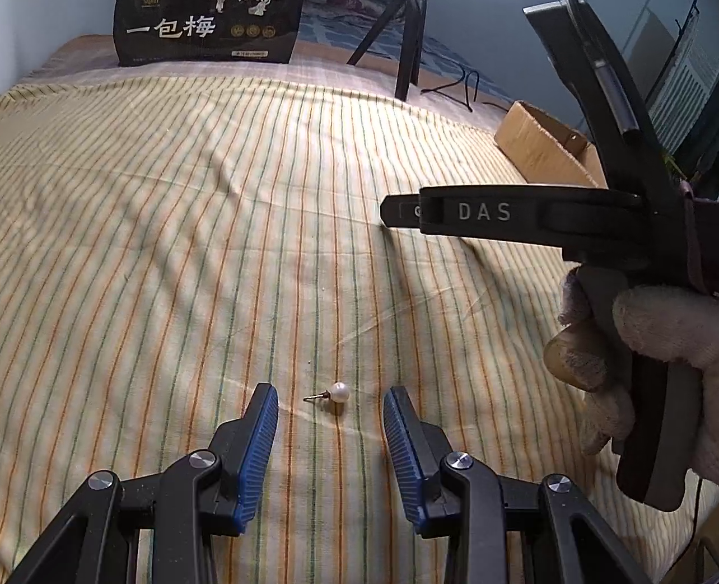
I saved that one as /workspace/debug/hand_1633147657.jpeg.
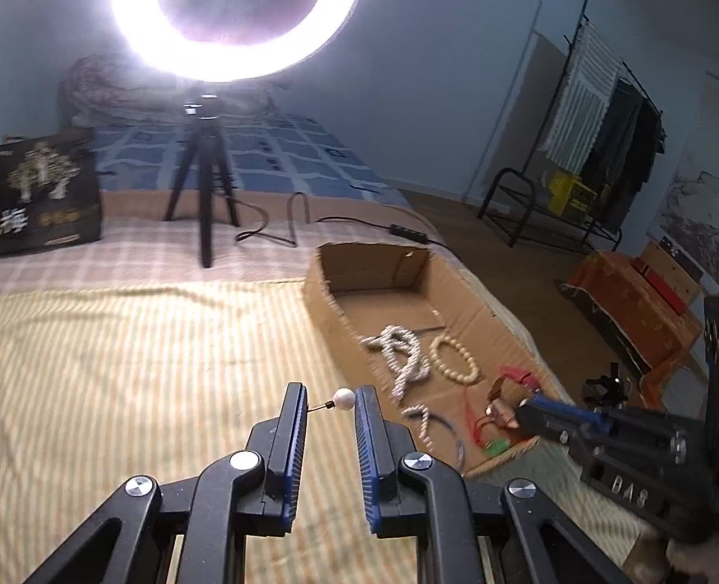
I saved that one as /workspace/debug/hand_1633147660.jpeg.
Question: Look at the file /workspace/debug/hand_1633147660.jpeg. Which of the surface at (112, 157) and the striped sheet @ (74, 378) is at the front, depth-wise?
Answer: striped sheet @ (74, 378)

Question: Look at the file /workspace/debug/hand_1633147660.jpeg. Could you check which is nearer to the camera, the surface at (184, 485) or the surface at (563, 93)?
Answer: surface at (184, 485)

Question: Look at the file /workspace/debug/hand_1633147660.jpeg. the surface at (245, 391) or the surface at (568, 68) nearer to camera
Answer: surface at (245, 391)

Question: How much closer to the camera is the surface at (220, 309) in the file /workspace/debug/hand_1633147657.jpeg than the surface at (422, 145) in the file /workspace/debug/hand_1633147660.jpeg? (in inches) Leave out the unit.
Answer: 67.2

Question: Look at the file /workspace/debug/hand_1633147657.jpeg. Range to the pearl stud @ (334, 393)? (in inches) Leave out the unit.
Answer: 5.2

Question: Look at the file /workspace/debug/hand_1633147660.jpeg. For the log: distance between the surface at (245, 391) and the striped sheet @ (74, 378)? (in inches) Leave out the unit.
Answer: 6.0

